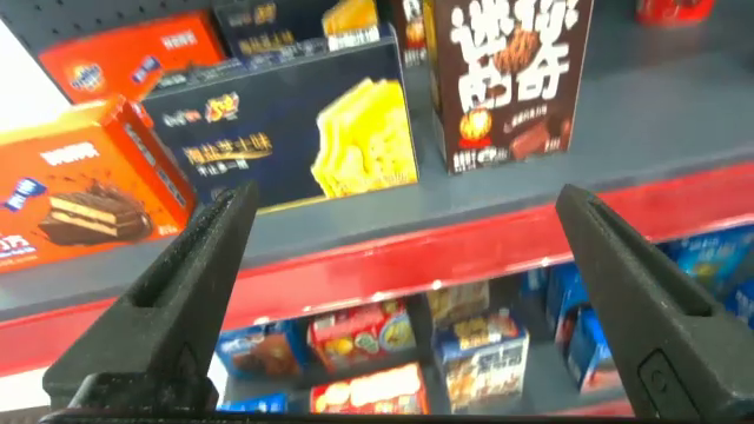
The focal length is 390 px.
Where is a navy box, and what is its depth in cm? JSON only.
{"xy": [289, 119], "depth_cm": 24.7}
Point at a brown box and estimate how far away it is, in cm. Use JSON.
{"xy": [507, 45], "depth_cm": 22.6}
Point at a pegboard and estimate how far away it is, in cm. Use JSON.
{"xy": [45, 22], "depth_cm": 41.2}
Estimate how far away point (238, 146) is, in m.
0.260
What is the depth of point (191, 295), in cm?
7.9
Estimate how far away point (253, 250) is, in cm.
27.5
